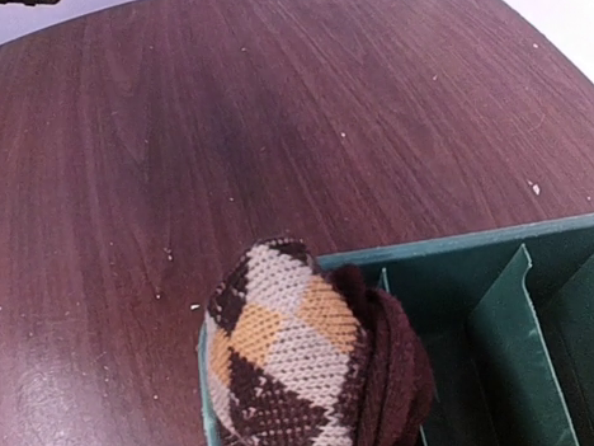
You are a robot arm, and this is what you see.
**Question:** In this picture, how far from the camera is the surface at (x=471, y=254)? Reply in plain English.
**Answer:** Seen from the camera, the surface at (x=471, y=254) lies at a depth of 0.151 meters.

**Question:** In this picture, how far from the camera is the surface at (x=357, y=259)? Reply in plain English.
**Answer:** Seen from the camera, the surface at (x=357, y=259) lies at a depth of 0.143 meters.

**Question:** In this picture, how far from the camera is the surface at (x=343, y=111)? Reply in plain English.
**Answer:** Seen from the camera, the surface at (x=343, y=111) lies at a depth of 0.308 meters.

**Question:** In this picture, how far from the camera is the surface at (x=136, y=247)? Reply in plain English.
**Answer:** Seen from the camera, the surface at (x=136, y=247) lies at a depth of 0.241 meters.

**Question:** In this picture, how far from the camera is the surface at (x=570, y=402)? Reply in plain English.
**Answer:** Seen from the camera, the surface at (x=570, y=402) lies at a depth of 0.185 meters.

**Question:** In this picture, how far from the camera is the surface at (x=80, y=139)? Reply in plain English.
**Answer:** Seen from the camera, the surface at (x=80, y=139) lies at a depth of 0.291 meters.

